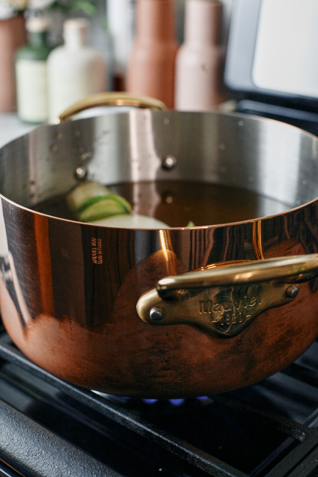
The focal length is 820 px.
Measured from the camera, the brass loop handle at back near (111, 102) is 74.1 centimeters away.
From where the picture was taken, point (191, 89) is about 95.8 centimeters away.
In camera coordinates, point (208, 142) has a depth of 78.6 centimeters.
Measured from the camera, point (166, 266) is 53.6 centimeters away.
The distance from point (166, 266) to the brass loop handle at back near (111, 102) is 25.4 centimeters.
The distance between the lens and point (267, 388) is 65.1 centimeters.
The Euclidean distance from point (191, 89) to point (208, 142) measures 19.1 centimeters.
